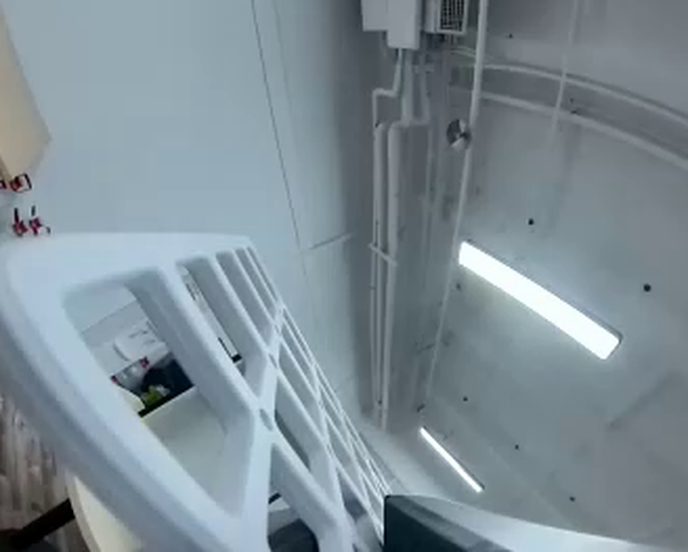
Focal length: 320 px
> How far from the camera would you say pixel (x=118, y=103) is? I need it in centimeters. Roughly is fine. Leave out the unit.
161
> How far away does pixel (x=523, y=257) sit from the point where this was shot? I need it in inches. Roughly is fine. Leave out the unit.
112
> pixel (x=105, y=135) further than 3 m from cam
No
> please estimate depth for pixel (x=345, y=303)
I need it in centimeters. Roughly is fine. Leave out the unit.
345
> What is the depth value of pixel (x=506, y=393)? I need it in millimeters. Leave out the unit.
3540
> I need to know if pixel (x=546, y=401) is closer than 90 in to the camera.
No
